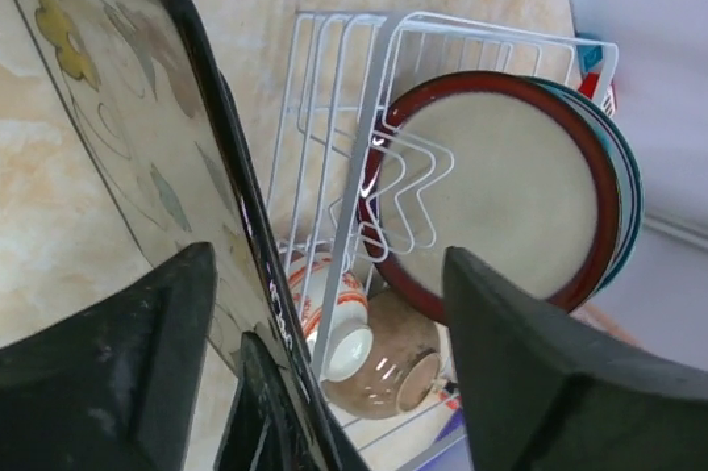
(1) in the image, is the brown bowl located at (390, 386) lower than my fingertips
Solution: Yes.
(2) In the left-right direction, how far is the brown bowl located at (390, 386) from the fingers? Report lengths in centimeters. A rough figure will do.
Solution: From here, 6 centimeters right.
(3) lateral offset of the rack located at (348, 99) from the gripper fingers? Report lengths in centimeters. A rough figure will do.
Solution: Should be 2 centimeters right.
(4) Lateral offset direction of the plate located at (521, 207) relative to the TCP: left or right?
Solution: Right, I think.
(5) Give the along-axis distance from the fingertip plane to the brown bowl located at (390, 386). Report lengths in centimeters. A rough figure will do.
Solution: The brown bowl located at (390, 386) is 11 centimeters ahead.
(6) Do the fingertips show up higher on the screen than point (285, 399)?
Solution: Yes.
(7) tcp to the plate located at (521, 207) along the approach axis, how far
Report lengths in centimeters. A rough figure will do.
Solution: About 18 centimeters along the axis.
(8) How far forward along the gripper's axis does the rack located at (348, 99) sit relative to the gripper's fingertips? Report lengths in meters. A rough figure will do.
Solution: 0.27 meters more.
